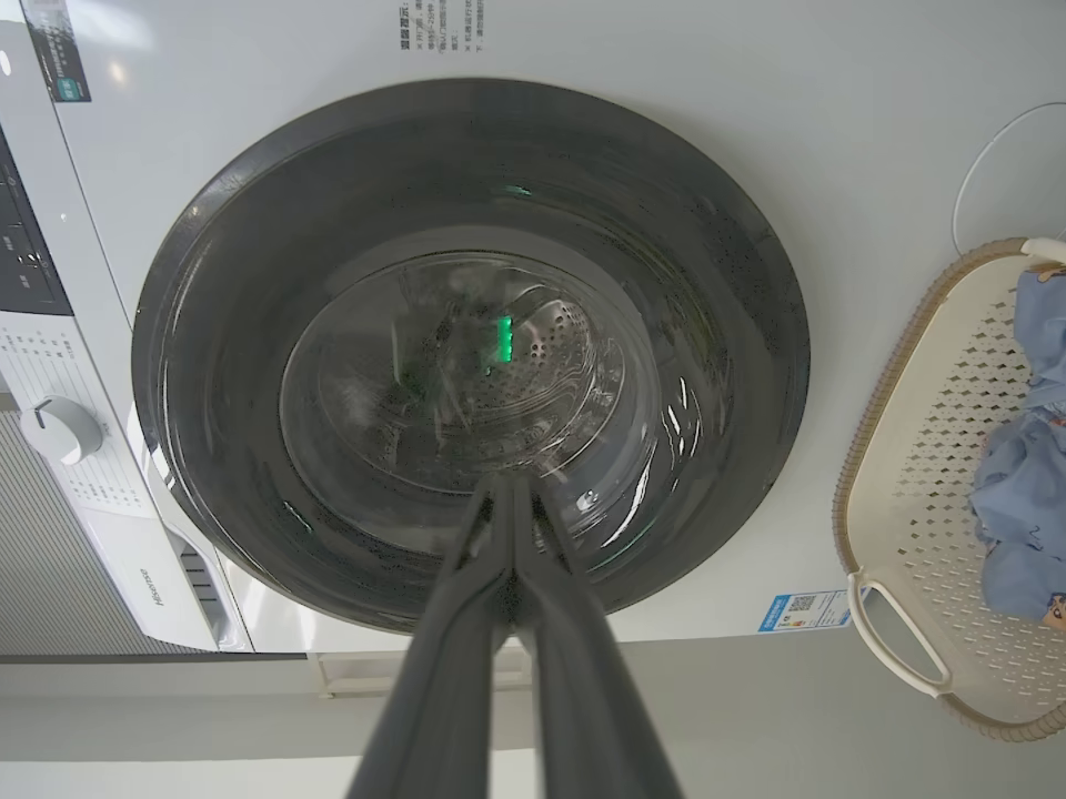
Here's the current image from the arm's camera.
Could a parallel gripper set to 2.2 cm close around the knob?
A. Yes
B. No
B
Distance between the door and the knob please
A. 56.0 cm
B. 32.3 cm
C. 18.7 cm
C
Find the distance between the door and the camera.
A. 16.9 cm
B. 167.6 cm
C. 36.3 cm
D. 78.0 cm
C
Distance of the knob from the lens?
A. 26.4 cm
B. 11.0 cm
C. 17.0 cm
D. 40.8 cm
D
